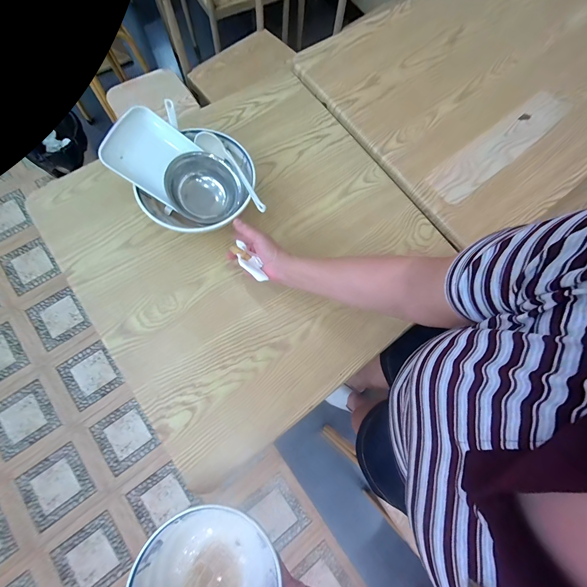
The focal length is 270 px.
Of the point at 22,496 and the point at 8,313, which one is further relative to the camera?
the point at 8,313

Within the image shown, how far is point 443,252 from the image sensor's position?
591mm

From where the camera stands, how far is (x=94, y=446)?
1076mm

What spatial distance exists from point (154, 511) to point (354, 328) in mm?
1134

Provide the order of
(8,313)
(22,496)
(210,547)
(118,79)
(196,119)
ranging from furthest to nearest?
(118,79) > (8,313) > (22,496) > (196,119) > (210,547)

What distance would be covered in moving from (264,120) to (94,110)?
1302 mm

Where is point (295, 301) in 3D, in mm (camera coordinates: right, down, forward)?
(4, 16, 543)

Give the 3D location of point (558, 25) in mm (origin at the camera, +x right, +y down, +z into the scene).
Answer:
(767, -776, 790)

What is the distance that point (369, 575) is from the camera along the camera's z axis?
1042mm

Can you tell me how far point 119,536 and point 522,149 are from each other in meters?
1.774

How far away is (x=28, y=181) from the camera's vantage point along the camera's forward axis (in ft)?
4.307

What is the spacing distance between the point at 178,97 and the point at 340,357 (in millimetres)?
1060

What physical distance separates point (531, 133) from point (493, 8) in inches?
16.28

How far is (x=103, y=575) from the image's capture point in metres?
0.968

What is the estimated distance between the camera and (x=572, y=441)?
0.482 feet

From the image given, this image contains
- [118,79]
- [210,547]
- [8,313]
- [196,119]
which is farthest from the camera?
[118,79]

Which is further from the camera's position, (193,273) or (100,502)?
(100,502)

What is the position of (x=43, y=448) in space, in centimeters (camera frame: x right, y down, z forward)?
(-97.4, 60.2, 106.2)

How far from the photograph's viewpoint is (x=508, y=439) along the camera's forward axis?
0.181 meters

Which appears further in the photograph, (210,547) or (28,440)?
(28,440)

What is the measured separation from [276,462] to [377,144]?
1.163 m

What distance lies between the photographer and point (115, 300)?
515 mm

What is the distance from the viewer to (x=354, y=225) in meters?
0.588
